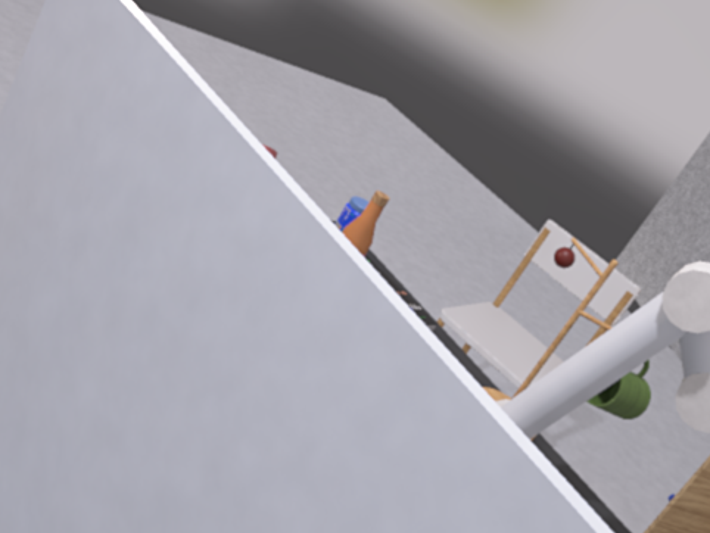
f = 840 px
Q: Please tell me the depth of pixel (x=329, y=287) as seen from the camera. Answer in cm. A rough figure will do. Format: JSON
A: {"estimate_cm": 82}
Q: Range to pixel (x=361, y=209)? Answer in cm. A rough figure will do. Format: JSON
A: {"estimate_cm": 177}
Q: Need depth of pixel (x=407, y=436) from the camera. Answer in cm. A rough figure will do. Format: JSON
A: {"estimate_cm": 74}
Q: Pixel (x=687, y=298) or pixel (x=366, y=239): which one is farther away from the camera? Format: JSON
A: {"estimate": "pixel (x=366, y=239)"}
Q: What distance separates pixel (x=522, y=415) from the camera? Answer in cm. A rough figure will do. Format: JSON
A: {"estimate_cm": 122}
